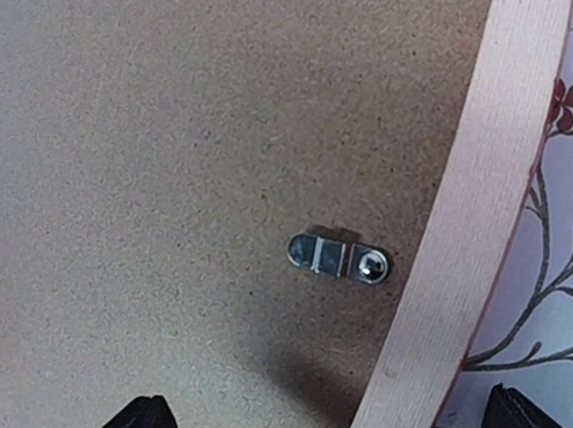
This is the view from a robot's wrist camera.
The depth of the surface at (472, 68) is 0.089 meters.
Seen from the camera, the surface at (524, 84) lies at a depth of 0.077 meters.
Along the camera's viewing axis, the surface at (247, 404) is 0.120 meters out.
